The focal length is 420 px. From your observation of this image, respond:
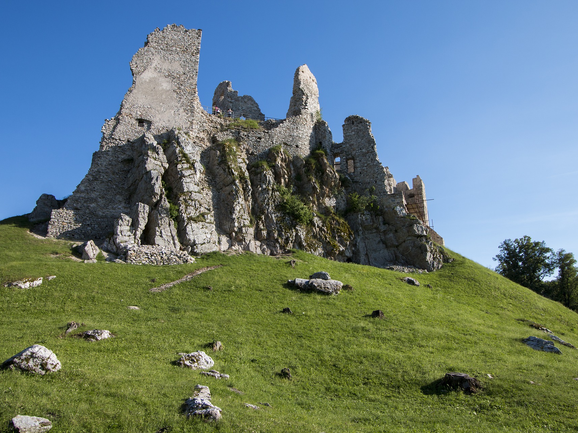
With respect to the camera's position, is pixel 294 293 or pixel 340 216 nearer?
pixel 294 293

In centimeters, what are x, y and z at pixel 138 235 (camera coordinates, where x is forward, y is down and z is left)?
(2830, 128, 1024)

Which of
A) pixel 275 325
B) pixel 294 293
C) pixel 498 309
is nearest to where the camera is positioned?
pixel 275 325

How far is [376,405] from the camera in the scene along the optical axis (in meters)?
13.6

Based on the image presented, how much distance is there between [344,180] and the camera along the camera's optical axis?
43171mm

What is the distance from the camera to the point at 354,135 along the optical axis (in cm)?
4562

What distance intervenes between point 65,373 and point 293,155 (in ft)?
107

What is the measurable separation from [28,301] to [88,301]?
8.15 ft

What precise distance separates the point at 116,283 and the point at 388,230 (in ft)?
84.1

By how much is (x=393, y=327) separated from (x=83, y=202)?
78.8 ft

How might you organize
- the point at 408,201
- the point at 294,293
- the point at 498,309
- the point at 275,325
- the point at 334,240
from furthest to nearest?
the point at 408,201, the point at 334,240, the point at 498,309, the point at 294,293, the point at 275,325

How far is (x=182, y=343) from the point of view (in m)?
16.3

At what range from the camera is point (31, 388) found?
10504 mm

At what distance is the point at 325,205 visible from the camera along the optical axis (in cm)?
3984

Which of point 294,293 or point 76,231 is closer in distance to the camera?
point 294,293

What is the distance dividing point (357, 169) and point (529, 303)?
20419 millimetres

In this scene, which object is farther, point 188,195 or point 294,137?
point 294,137

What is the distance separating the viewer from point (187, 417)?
406 inches

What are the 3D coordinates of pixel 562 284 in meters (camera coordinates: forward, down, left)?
(45.61, 7.44, -29.84)

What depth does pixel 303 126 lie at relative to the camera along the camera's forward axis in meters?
43.7

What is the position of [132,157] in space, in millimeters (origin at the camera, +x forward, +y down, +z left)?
(34274, -4860, 12934)

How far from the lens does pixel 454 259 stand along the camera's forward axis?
3859cm

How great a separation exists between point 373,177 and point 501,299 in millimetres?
17343
